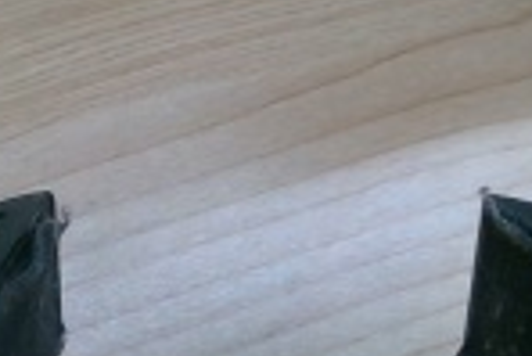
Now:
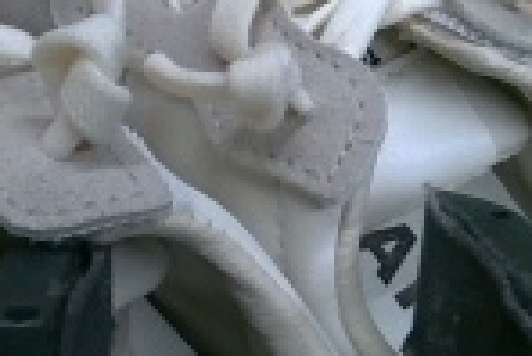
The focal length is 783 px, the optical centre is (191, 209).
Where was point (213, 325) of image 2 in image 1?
out of view
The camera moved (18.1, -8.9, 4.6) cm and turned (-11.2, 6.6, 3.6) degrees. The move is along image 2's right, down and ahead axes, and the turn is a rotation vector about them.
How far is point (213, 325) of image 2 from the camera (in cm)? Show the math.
In image 1: out of view, so can't triangulate
Depth by eye ≈ 9.8 cm
